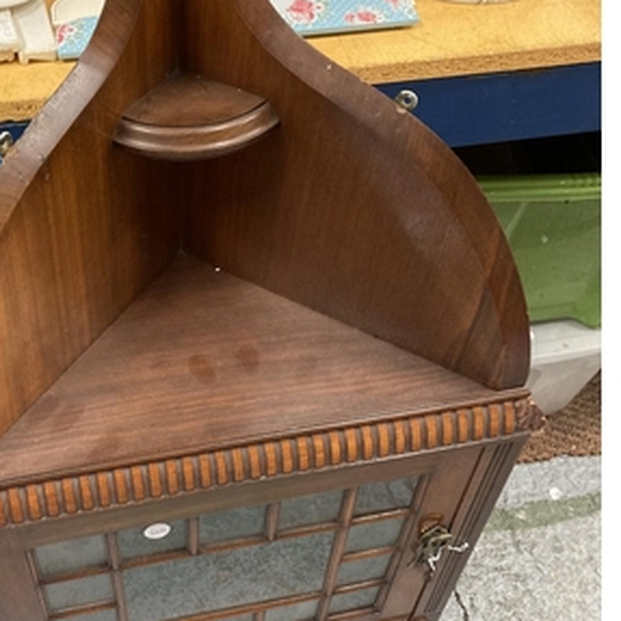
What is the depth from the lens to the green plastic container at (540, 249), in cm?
117.1
